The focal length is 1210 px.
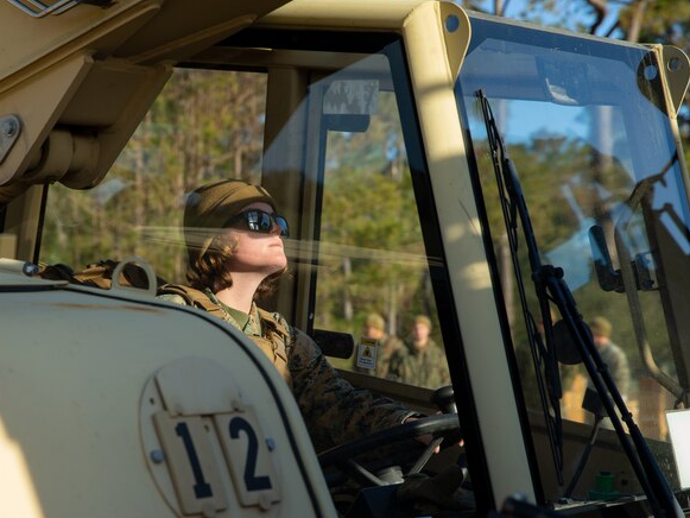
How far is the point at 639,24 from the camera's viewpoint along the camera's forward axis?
20.3 m

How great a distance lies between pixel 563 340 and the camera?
9.00 feet

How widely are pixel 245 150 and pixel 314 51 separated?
0.82 metres

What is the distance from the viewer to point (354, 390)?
293 centimetres

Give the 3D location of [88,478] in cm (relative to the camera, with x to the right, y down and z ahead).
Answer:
(-39, 33, 183)

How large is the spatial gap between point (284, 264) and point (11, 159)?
727 mm

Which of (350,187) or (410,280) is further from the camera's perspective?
(350,187)

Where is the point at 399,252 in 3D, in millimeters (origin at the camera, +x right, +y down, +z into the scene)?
(137, -16, 3019)

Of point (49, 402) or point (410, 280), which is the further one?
point (410, 280)

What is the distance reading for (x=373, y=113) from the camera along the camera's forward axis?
9.63 feet

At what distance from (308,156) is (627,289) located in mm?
924

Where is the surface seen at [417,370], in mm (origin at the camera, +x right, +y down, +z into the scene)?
(189, 290, 3146)

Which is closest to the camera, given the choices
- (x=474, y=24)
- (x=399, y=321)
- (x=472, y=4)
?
(x=474, y=24)

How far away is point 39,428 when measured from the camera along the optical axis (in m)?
1.82

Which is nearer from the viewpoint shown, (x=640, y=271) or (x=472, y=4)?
(x=640, y=271)

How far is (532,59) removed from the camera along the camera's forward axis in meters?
3.02

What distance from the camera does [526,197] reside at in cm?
287

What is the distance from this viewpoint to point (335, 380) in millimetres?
2907

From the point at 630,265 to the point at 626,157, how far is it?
1.02ft

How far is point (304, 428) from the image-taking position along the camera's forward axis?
2147 mm

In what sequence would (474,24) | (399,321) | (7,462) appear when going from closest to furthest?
1. (7,462)
2. (474,24)
3. (399,321)

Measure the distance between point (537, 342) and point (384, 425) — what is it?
413 mm

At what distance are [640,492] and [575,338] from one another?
1.42 feet
